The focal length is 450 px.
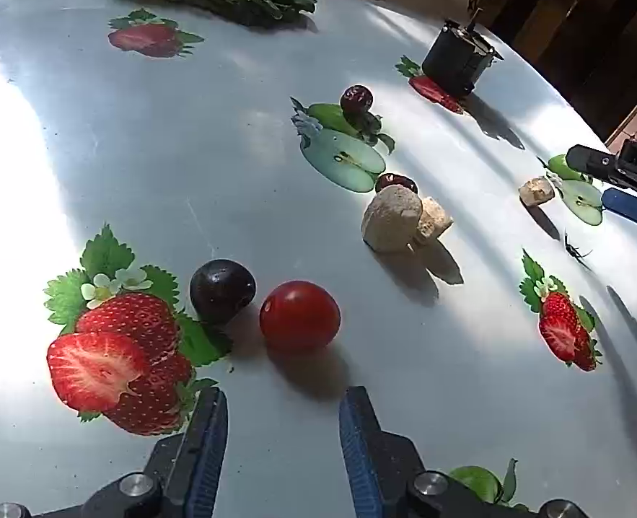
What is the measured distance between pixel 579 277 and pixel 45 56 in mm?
428

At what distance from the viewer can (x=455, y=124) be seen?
371 millimetres

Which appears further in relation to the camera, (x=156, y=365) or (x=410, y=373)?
(x=410, y=373)

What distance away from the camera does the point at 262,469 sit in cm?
15.1

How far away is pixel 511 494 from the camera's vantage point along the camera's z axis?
7.06 inches

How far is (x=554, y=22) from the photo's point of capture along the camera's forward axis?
3.494 ft

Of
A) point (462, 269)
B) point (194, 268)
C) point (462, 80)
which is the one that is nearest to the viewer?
point (194, 268)

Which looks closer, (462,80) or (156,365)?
(156,365)

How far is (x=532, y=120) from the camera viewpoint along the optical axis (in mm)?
445

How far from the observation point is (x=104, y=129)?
221mm

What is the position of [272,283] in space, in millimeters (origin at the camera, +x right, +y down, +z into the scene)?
(-21, 11, 202)

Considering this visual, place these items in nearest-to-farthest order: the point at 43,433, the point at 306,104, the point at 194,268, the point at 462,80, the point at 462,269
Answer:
the point at 43,433
the point at 194,268
the point at 462,269
the point at 306,104
the point at 462,80

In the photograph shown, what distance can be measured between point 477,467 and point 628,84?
8.316 ft

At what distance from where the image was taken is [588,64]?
117.6 centimetres

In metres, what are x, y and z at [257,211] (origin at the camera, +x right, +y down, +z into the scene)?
(-0.031, -0.025, 0.224)

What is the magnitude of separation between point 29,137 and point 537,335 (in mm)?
317

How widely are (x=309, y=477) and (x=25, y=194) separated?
182 mm

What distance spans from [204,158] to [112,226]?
69 mm

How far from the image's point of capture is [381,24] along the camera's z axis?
0.469 metres

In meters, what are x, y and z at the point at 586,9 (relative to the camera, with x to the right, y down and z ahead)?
(0.814, -0.751, 0.997)

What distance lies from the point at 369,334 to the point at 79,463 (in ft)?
0.450

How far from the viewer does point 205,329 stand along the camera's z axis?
177mm

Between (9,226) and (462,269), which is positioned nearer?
(9,226)
